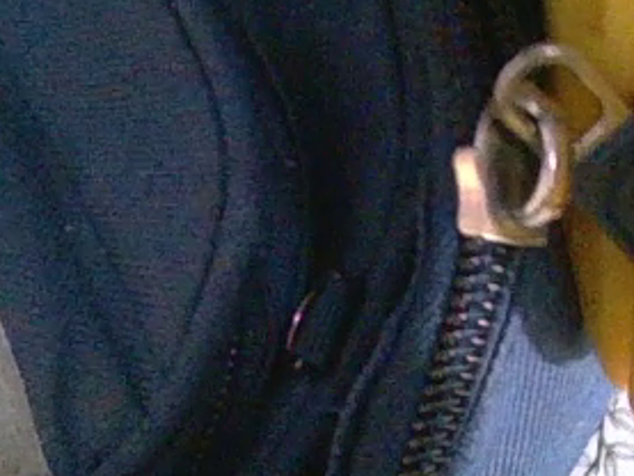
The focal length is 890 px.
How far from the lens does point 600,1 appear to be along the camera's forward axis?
0.238 feet

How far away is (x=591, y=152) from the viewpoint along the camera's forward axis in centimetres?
7.5

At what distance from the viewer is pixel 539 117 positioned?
7.5 centimetres

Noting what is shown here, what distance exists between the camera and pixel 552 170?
0.074m
